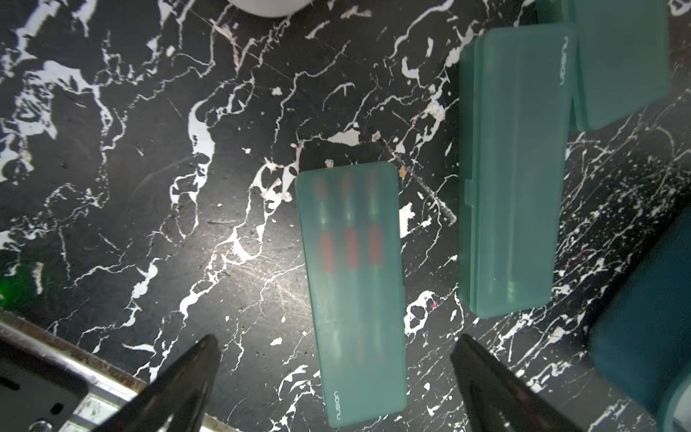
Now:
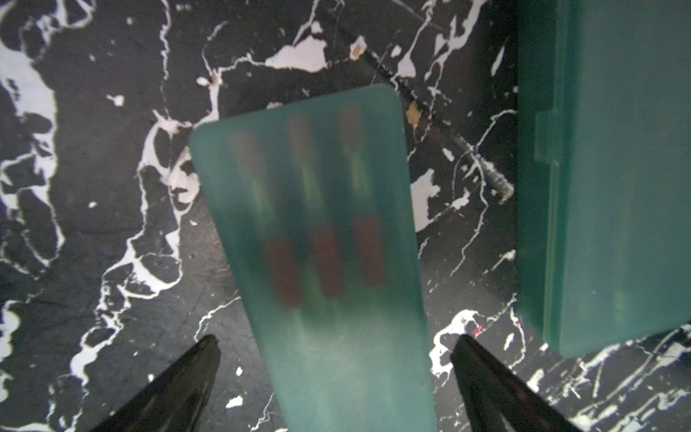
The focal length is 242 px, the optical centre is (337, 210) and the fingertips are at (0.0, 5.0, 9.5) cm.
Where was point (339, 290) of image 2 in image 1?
[358, 262]
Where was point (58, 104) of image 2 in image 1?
[215, 150]
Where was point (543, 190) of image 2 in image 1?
[469, 220]
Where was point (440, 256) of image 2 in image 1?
[413, 254]
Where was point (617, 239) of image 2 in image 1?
[505, 250]
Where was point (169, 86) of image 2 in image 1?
[275, 146]
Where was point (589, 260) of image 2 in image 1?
[491, 260]
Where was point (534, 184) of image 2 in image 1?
[465, 217]
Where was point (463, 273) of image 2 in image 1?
[426, 266]
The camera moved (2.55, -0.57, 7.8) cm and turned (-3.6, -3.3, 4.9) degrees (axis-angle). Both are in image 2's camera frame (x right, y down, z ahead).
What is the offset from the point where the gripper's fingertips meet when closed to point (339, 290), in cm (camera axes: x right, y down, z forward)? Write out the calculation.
In image 1: (358, 262)
Lens distortion: small
Without the rotation = (358, 262) rotated by (3.6, 3.3, -4.9) degrees = (376, 244)
Parallax in y = 244 - 290 = -46 px
Pixels from centre = 244 - 210 = 34 px
Depth = (focal length · move down - pixels from centre · move ahead) / parallax = (242 · (-0.57) - 34 · 7.8) / (-46) = (-137.94 - 265.2) / (-46) = -403.14 / (-46) = 8.8 cm
Right of the camera ≈ 0.1 cm
Down from the camera ≈ 2.7 cm
Offset = (right, down, depth) - fingertips = (0.1, 2.7, 8.8) - (0.0, 5.0, 9.5) = (0.1, -2.3, -0.7) cm
If I closed now, would that point be between the fingertips? no
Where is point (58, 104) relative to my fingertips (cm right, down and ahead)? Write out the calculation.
In image 1: (215, 150)
Lens distortion: small
Without the rotation = (215, 150) rotated by (3.6, 3.3, -4.9) degrees = (225, 146)
Parallax in x = 225 - 58 = 167 px
Pixels from centre = 225 - 337 = -112 px
Depth = (focal length · move right - pixels from centre · move ahead) / parallax = (242 · 2.55 - (-112) · 7.8) / 167 = (617.1 - (-873.6)) / 167 = 1490.7 / 167 = 8.9 cm
Right of the camera ≈ -10.4 cm
Down from the camera ≈ -3.7 cm
Offset = (right, down, depth) - fingertips = (-10.4, -3.7, 8.9) - (0.0, 5.0, 9.5) = (-10.4, -8.7, -0.6) cm
If I closed now, would that point be between the fingertips? no
